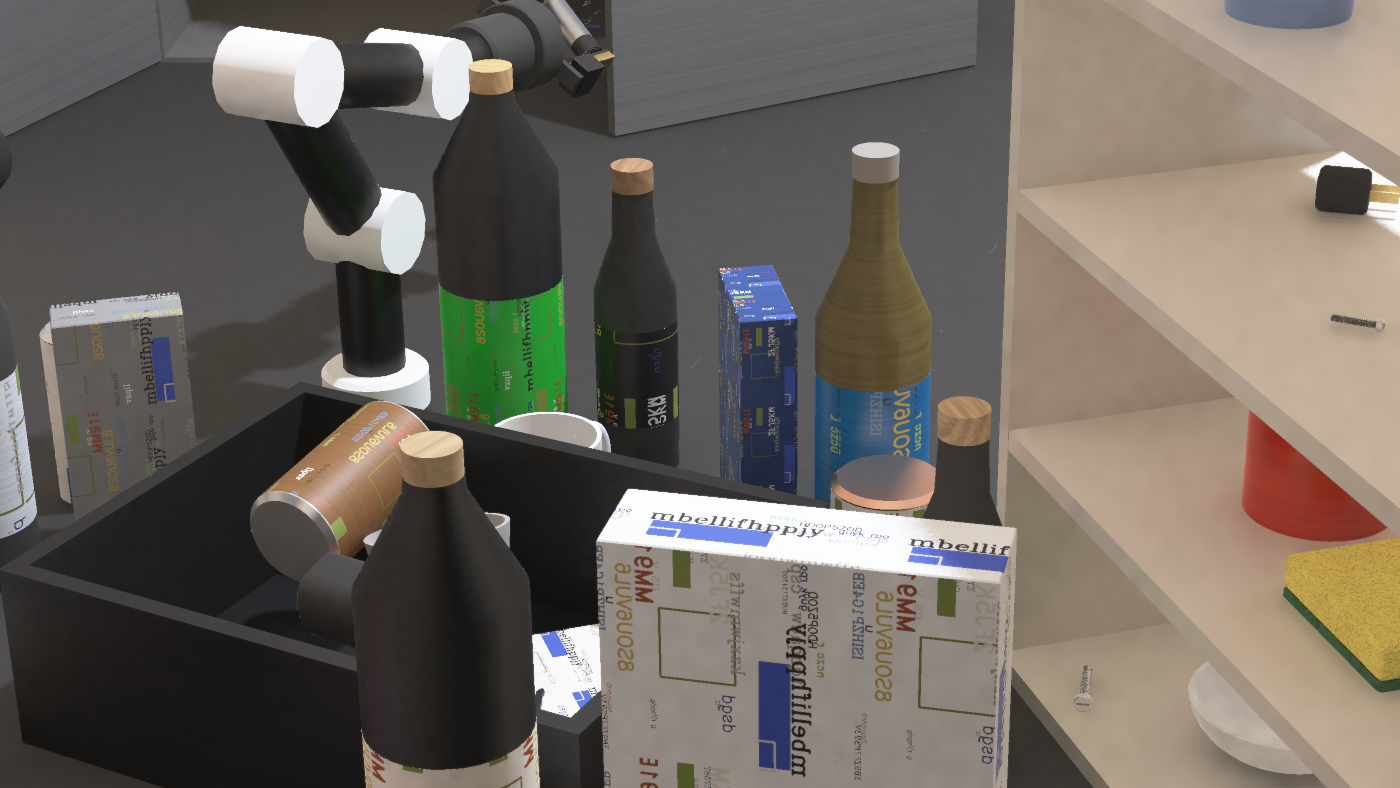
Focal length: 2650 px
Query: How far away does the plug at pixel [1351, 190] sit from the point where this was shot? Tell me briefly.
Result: 1.49m, roughly.
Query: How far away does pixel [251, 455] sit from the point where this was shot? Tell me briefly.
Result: 1.75m, roughly.
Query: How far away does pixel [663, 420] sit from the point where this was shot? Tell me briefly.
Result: 1.92m, roughly.
